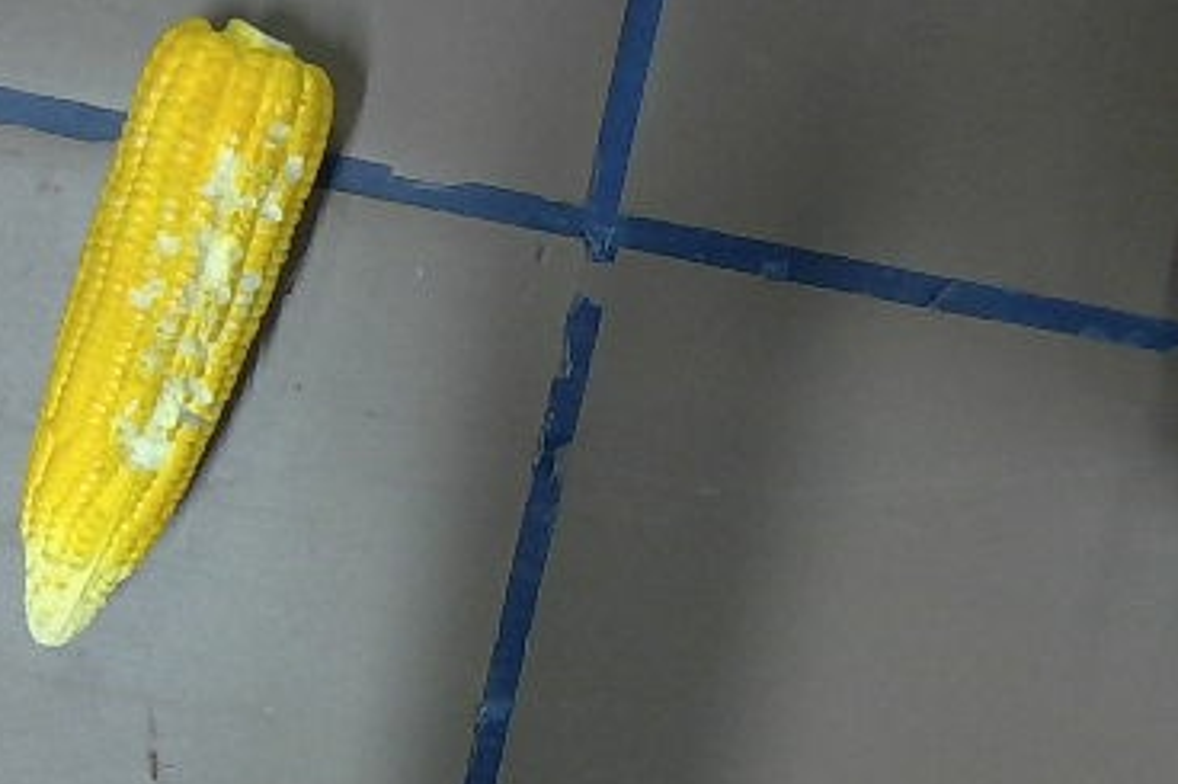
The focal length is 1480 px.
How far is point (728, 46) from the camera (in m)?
0.418
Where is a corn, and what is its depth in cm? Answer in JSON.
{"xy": [222, 142], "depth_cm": 37.4}
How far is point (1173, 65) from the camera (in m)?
0.425
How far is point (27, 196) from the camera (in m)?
0.421
